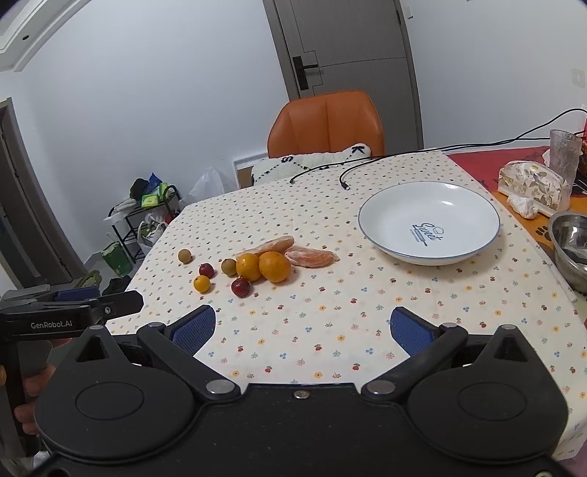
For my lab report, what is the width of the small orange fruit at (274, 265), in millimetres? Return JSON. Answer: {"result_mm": 46}
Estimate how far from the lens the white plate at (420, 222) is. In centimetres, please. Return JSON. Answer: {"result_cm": 39.5}
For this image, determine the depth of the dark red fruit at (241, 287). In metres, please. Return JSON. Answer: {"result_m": 0.357}
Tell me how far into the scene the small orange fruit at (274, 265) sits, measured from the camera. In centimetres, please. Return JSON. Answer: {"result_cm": 35.4}
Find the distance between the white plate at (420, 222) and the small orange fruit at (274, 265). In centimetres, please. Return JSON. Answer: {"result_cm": 23.1}
